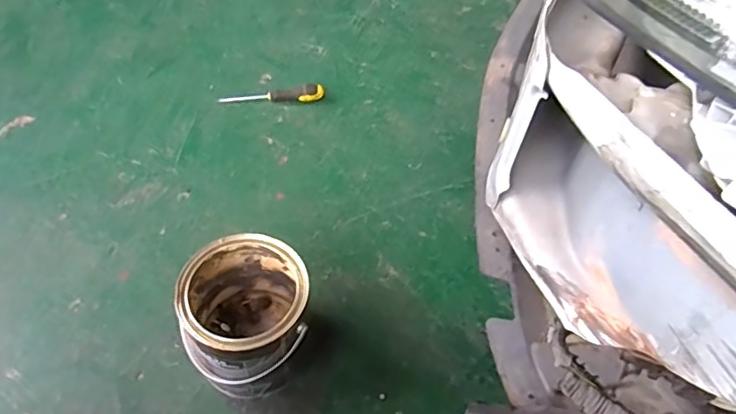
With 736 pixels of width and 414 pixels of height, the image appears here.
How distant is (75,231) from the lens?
35.73 inches

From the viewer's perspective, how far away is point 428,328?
0.845 metres

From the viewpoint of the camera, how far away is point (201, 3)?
52.35 inches

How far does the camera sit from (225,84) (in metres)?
1.153

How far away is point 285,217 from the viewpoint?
968 mm

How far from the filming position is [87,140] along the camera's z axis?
1.036 metres

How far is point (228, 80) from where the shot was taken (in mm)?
1161

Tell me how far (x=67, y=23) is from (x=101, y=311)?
77.3 cm

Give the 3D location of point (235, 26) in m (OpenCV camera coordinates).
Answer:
(-0.303, -0.413, 1.281)

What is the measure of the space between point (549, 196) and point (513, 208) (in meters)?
0.029

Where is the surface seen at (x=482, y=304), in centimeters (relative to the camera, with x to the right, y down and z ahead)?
(17.3, 14.8, 87.4)

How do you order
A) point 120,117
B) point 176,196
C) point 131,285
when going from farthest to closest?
point 120,117, point 176,196, point 131,285

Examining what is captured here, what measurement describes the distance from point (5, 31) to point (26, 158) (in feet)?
1.412

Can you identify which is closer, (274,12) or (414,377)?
(414,377)

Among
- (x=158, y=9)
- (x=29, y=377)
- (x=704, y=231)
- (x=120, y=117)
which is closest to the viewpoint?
(x=704, y=231)

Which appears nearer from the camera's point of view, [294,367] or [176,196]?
[294,367]

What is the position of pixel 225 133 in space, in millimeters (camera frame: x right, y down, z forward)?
(-270, -141, 1068)

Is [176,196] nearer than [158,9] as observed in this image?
Yes

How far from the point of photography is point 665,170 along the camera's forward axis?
0.284 m

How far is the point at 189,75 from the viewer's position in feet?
3.791

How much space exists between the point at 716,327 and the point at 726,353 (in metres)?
0.013

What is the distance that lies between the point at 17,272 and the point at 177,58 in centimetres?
55.0

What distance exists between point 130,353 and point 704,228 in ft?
2.430
